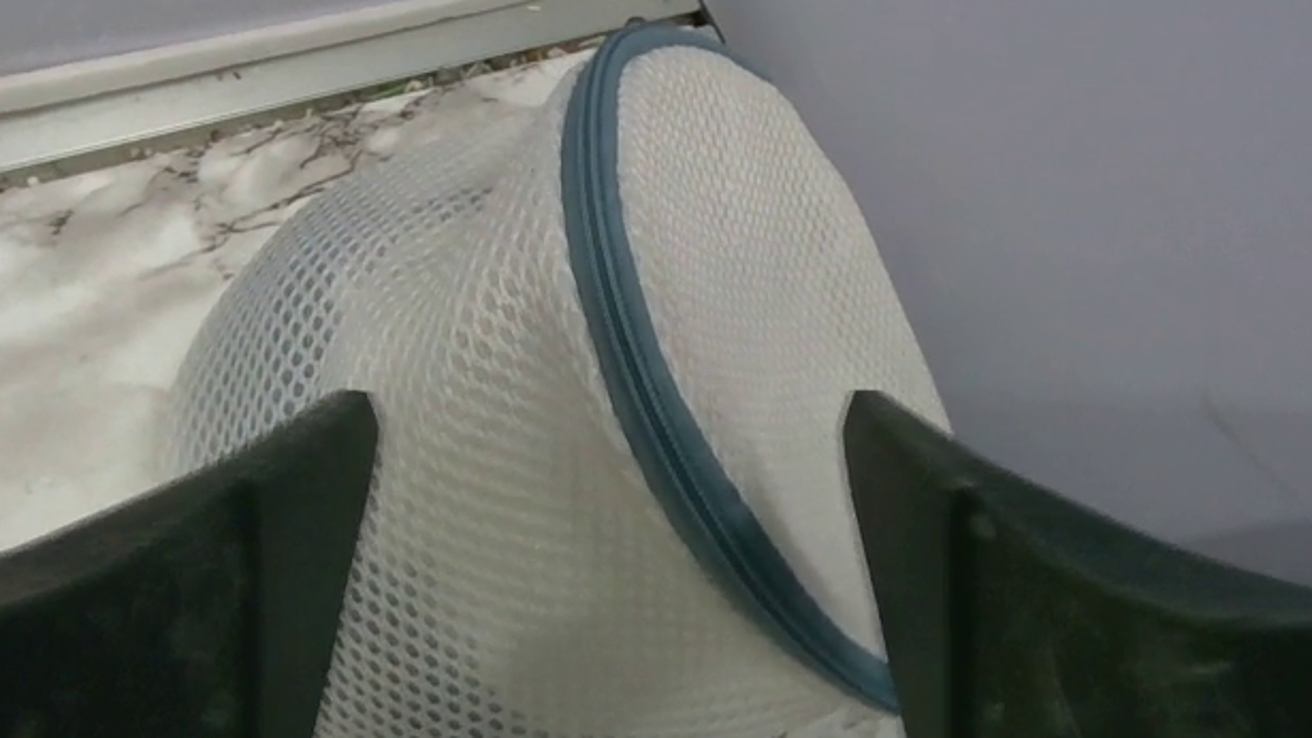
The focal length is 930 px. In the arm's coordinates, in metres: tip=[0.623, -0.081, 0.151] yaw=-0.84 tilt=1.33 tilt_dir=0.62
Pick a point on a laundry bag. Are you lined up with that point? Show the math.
Laundry bag: pixel (592, 293)
Where the gripper would land, going straight down: (604, 408)
Offset right in the picture: about -0.006 m
Offset up in the picture: about 0.015 m
Picture right, in the arm's axes = (cos(yaw), sin(yaw)) = (cos(-0.84), sin(-0.84)) = (0.667, -0.745)
Picture up, in the arm's axes = (-sin(yaw), cos(yaw)) = (0.745, 0.667)
Move = offset right * picture right + offset up * picture up = -0.006 * (0.667, -0.745) + 0.015 * (0.745, 0.667) = (0.007, 0.014) m
Goal = tip + move = (0.623, -0.081) + (0.007, 0.014) = (0.630, -0.067) m
Distance to move = sqrt(0.007^2 + 0.014^2) = 0.016 m
Lined up (within 0.02 m)? 0.016 < 0.02, so yes
